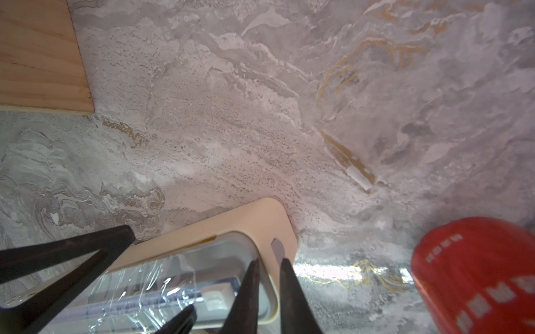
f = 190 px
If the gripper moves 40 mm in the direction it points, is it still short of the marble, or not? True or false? true
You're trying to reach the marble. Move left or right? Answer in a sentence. With the gripper as reference, the marble sits to the right.
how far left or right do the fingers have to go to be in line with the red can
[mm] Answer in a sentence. To be in line with the red can, the fingertips should slide 90 mm to the right.
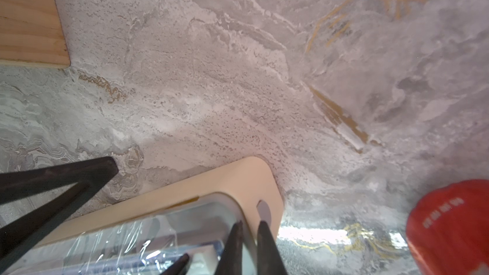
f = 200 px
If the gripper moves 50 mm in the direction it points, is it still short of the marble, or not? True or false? true
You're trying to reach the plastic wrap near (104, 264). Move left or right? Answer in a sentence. With the gripper as reference, the plastic wrap near (104, 264) sits to the left.
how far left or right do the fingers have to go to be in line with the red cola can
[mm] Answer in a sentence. To be in line with the red cola can, the fingertips should slide 93 mm to the right.
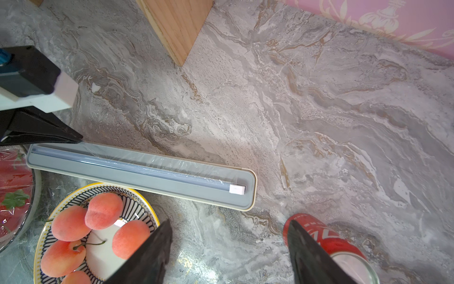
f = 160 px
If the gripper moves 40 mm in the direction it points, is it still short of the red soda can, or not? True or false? false
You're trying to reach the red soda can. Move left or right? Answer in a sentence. With the gripper as reference, the red soda can sits to the right.
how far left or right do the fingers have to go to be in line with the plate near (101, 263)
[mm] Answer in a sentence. To be in line with the plate near (101, 263), the fingertips should slide 211 mm to the left.
